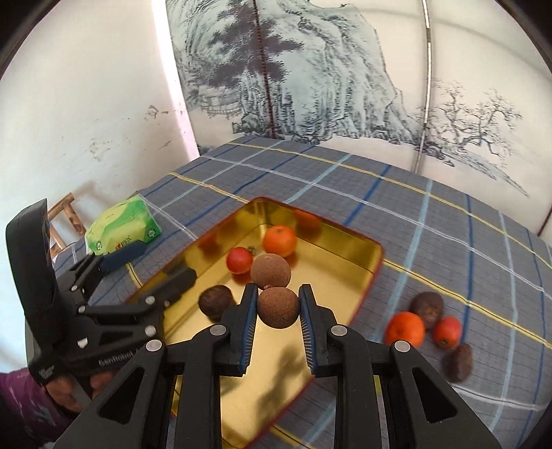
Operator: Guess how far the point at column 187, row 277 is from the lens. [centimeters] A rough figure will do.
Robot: 16 cm.
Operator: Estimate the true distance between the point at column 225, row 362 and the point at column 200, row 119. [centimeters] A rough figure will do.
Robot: 102 cm.
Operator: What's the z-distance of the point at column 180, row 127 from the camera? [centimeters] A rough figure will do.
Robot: 93 cm.
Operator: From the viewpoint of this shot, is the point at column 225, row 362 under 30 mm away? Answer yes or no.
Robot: No.
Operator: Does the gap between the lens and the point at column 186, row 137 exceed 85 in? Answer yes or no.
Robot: No.
